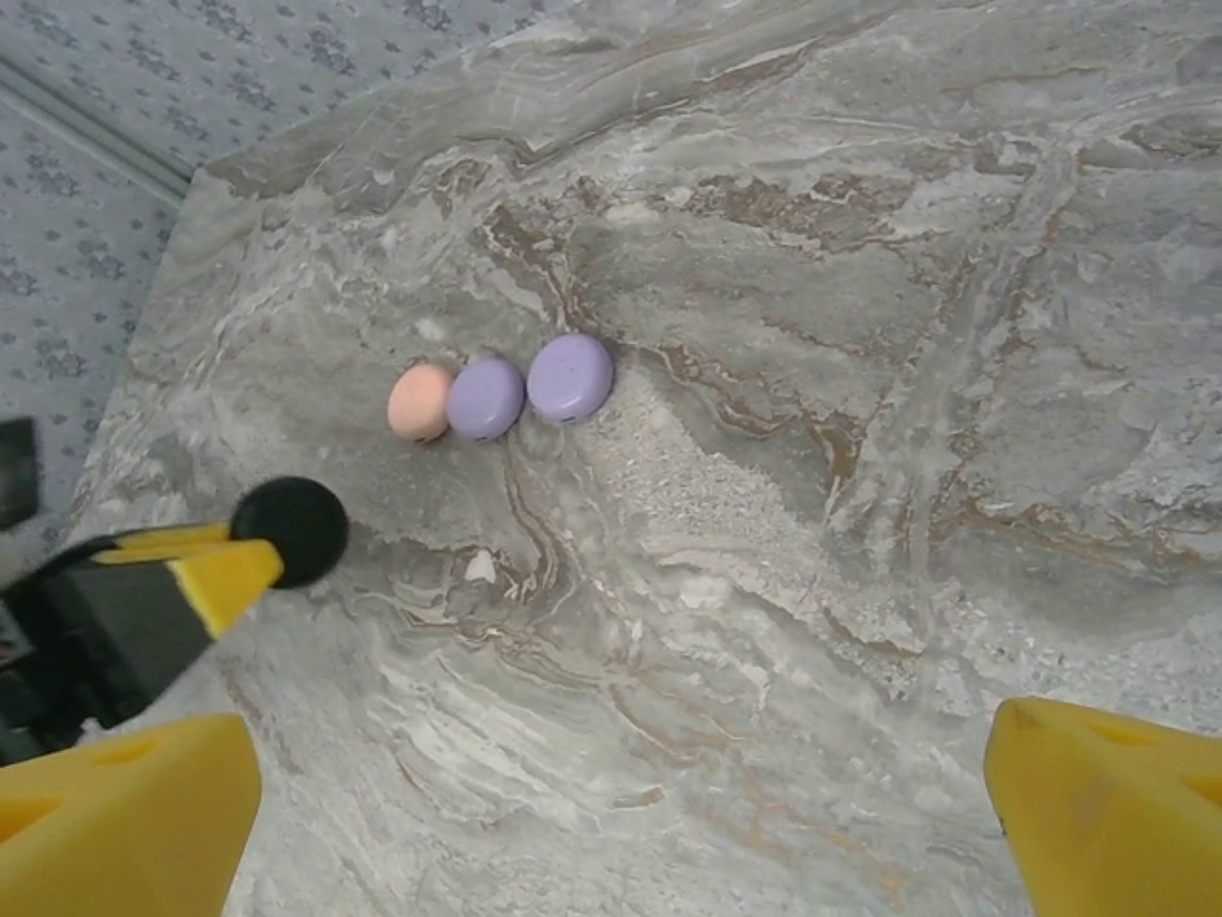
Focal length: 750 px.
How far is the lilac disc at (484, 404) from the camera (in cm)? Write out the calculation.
Real span ≈ 4.9 cm
Edges: (484, 358), (484, 440)
Span in the image = 440 - 358 = 82 px
Distance from the camera = focal length · real span / span in the image = 750 · 4.9 / 82 = 44.8 cm
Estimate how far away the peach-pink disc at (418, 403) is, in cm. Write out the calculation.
Real span ≈ 4.8 cm
Edges: (414, 440), (424, 363)
Span in the image = √((424 - 414)² + (440 - 363)²) = 78 px
Distance from the camera = focal length · real span / span in the image = 750 · 4.8 / 78 = 46.2 cm
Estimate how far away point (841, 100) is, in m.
0.39
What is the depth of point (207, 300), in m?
0.69
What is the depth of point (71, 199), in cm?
76.6
